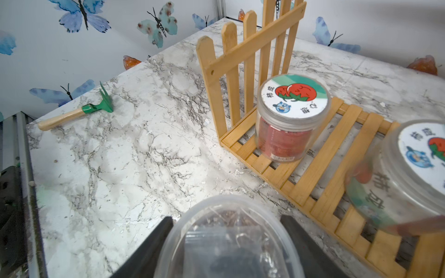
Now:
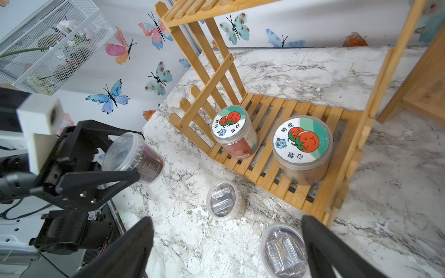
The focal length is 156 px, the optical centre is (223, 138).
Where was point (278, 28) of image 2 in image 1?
[334, 21]
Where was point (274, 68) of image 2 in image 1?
[320, 63]
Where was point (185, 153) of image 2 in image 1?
[179, 128]
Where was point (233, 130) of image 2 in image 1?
[305, 110]
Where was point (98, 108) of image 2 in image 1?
[53, 16]
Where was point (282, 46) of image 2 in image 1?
[329, 45]
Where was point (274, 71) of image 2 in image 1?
[320, 67]
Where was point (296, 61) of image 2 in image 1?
[349, 65]
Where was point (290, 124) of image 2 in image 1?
[427, 131]
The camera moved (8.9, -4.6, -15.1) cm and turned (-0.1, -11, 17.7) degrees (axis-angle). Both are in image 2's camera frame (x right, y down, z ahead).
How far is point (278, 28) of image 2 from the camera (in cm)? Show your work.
In image 1: (334, 21)
Lens distortion: small, but non-square pixels can throw off triangulation
Estimated depth ≈ 50.8 cm
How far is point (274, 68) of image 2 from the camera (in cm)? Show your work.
In image 1: (320, 63)
Lens distortion: small, but non-square pixels can throw off triangulation
Estimated depth ≈ 49.4 cm
